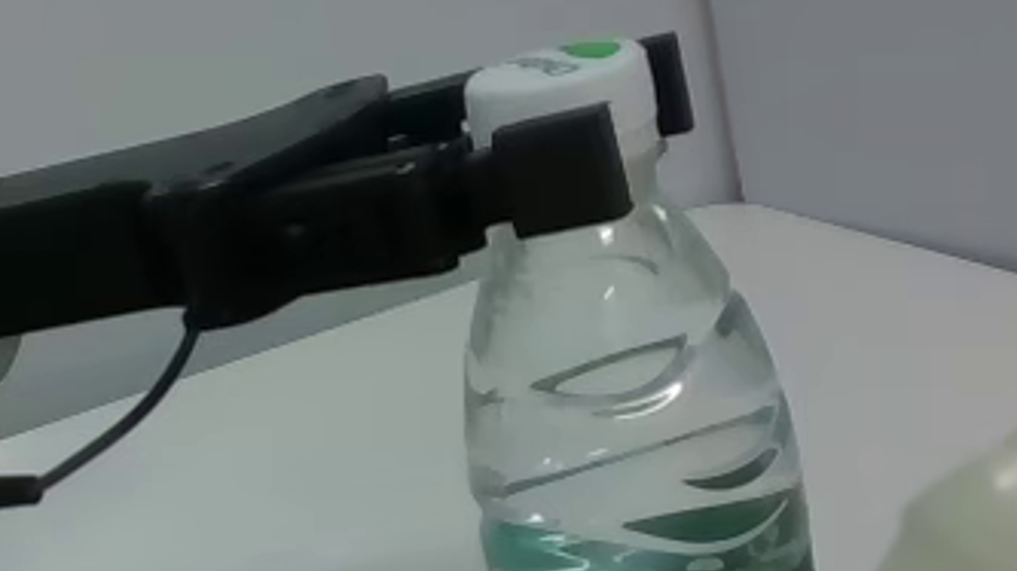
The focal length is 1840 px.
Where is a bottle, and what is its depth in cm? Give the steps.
Location: (633, 465)
Endpoints: (488, 549), (802, 486)
Apparent size = √((802 - 488)² + (549 - 486)²) = 320 px
Physical size ≈ 5.6 cm
Depth = focal length × physical size / apparent size = 1840 × 5.6 / 320 = 32.2 cm
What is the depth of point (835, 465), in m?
0.55
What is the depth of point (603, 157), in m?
0.30
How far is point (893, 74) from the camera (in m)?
0.69
